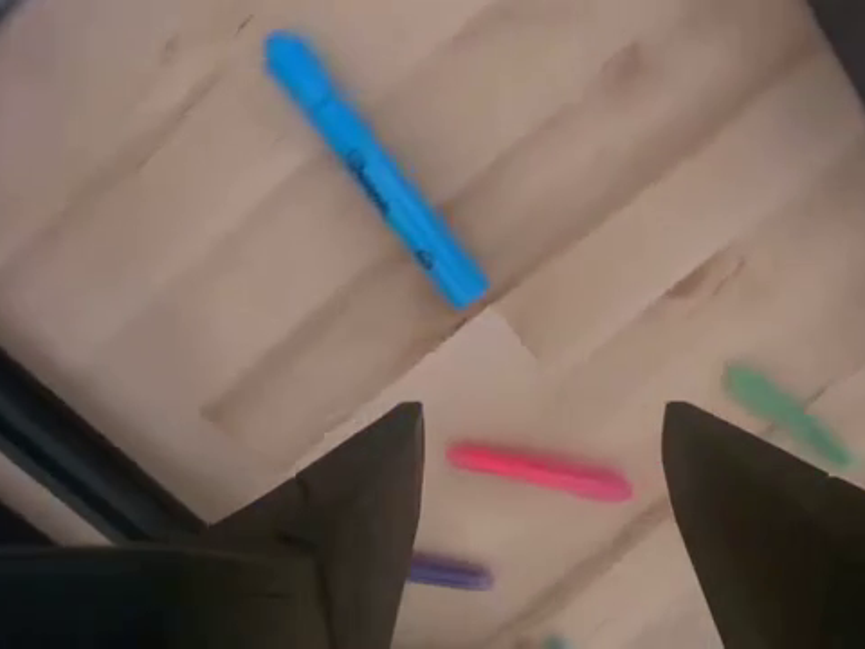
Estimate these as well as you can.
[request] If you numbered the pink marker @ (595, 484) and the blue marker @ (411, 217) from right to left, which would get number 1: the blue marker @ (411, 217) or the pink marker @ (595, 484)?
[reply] the pink marker
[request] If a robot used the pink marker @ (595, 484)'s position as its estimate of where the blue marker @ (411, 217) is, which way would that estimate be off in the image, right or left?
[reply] right
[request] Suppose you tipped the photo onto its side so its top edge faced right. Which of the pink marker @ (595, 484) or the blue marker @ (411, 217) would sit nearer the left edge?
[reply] the pink marker
